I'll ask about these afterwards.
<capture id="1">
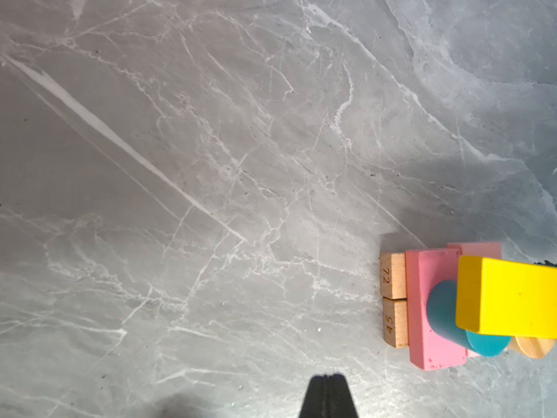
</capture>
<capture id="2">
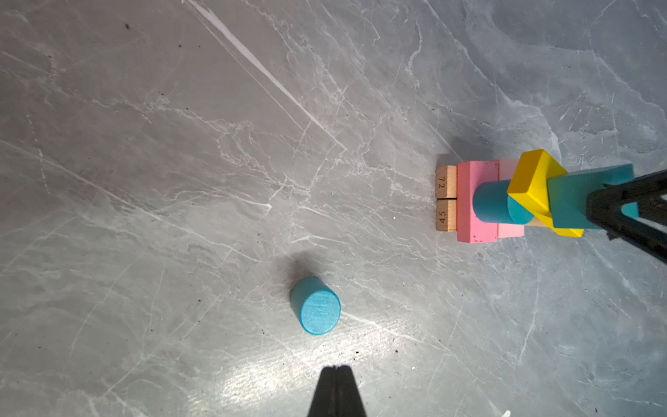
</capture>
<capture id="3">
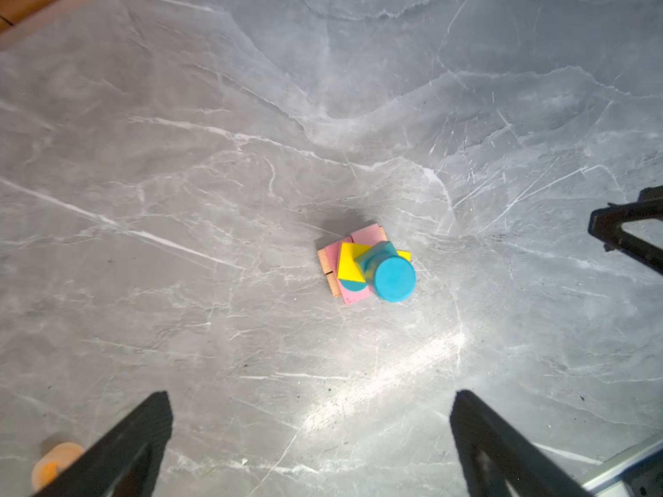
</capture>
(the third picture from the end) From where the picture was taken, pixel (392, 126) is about 8 in away.
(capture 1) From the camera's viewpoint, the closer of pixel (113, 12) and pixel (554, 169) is pixel (113, 12).
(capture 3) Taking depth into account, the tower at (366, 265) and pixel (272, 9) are 11 in apart.
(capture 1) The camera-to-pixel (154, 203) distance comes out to 7 in.
